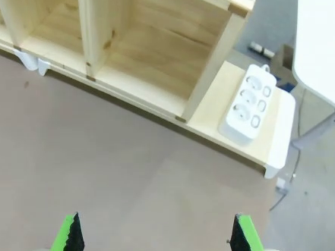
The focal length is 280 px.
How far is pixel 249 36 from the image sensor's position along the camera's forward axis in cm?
206.0

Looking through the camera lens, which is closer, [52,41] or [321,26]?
[52,41]

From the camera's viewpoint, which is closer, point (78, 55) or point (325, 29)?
point (78, 55)

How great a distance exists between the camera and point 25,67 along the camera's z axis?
56.9 cm

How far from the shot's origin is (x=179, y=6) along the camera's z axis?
519 millimetres

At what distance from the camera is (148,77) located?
531mm

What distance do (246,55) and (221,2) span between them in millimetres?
1811

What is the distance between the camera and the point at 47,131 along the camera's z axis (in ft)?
1.698

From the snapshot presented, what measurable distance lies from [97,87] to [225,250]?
407 mm

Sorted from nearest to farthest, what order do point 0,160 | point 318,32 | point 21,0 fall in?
point 21,0, point 0,160, point 318,32

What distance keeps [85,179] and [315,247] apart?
5.197 feet

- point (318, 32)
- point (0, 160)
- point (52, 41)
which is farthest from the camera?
point (318, 32)

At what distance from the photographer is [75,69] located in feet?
1.685

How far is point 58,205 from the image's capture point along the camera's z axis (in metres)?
0.461

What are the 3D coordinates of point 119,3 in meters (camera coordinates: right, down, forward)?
(-0.081, -0.218, 0.451)

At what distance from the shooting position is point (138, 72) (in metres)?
0.531

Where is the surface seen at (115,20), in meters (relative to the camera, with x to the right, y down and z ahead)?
(-0.092, -0.194, 0.475)

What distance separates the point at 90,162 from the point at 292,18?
2.531m

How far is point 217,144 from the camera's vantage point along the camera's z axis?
22.73 inches

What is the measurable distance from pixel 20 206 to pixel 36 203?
0.034m

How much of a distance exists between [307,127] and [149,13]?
1.645 m

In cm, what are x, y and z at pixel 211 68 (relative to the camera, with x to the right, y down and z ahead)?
(6.0, -7.8, 37.0)

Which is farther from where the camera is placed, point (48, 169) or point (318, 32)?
point (318, 32)
